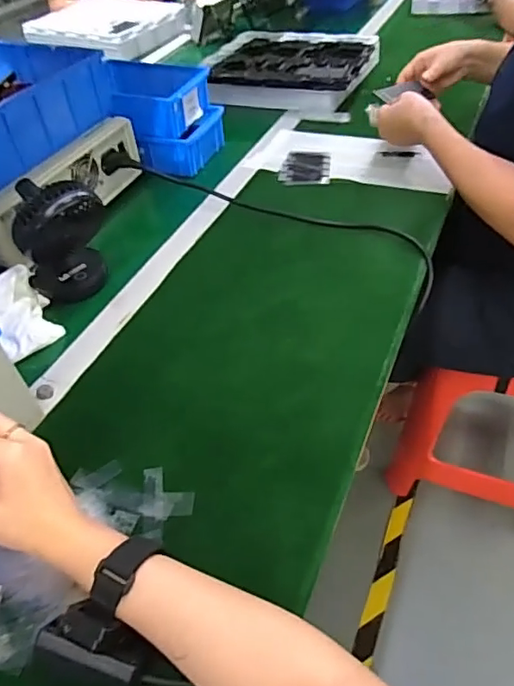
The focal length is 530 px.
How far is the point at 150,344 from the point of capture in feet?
1.90

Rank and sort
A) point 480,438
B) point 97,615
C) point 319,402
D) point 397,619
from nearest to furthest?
point 97,615 → point 319,402 → point 397,619 → point 480,438

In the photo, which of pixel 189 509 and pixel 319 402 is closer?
pixel 189 509

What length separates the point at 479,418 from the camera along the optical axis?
1.32 m

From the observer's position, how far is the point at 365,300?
596 millimetres

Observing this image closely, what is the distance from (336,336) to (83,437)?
0.27m

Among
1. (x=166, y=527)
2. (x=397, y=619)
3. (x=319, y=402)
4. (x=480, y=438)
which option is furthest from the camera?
(x=480, y=438)

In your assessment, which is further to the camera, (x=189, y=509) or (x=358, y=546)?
(x=358, y=546)

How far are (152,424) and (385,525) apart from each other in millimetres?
808

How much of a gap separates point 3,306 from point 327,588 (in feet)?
2.60

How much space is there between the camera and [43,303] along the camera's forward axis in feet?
2.09

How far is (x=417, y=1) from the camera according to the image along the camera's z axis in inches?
52.63

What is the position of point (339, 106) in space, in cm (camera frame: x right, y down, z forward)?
(14.9, -42.2, 95.5)

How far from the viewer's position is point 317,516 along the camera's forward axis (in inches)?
16.25

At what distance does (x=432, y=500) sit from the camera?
117.3cm

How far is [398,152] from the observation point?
2.754 feet

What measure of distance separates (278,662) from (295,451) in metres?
0.18

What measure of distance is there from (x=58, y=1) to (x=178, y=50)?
2.030 ft

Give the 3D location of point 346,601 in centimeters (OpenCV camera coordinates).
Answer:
(17.6, 50.9, 101.9)

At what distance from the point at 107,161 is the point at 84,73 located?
113mm

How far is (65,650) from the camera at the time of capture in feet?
1.10

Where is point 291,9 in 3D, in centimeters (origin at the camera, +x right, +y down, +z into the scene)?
(10.9, -104.9, 169.3)

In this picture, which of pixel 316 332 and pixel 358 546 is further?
pixel 358 546
